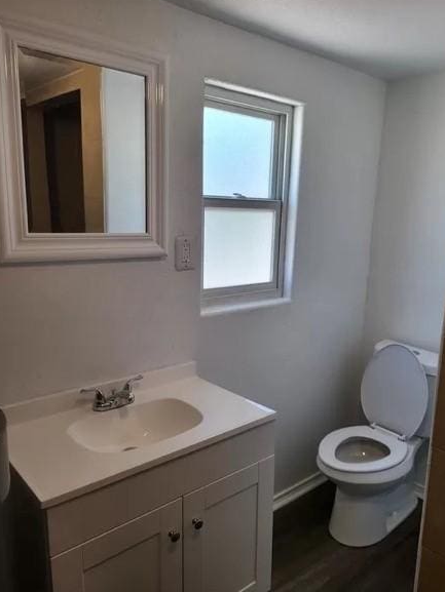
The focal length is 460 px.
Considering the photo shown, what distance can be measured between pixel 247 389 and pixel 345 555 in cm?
88

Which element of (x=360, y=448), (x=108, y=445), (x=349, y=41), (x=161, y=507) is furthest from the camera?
(x=360, y=448)

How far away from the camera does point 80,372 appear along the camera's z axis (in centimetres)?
163

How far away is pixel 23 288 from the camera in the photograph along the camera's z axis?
146 cm

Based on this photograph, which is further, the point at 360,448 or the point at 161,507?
the point at 360,448

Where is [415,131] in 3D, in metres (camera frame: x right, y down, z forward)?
(1.03, -0.88, 2.49)

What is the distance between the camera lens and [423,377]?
2.26 metres

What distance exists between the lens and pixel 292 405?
244 centimetres

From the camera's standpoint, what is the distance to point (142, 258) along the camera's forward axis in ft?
5.63

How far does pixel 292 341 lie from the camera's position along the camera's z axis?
7.80 ft

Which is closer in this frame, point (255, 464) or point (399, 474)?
point (255, 464)

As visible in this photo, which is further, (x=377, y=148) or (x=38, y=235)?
(x=377, y=148)

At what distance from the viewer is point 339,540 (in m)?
2.20

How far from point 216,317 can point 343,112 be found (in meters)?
1.28

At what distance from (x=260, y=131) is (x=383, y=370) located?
1.35 metres

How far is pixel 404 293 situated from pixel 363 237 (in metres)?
0.40

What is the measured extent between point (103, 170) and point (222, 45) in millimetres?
734

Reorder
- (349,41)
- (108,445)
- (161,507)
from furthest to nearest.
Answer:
(349,41) > (108,445) > (161,507)

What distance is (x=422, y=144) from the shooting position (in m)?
2.46

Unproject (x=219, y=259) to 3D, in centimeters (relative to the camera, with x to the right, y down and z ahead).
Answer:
(-1, -17, 211)

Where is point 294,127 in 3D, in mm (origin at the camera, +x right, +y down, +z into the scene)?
(343, -802, 2225)

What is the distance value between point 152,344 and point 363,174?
1.57m

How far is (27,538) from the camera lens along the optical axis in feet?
4.01
